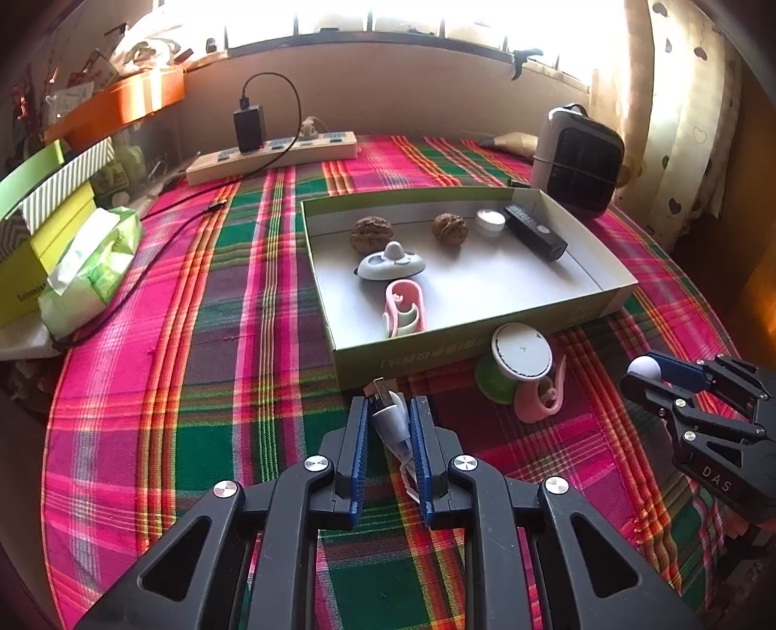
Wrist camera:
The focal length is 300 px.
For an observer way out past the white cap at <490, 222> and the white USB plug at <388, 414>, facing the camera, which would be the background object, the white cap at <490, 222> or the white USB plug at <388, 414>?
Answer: the white USB plug
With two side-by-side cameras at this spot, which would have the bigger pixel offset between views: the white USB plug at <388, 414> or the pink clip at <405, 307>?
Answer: the white USB plug
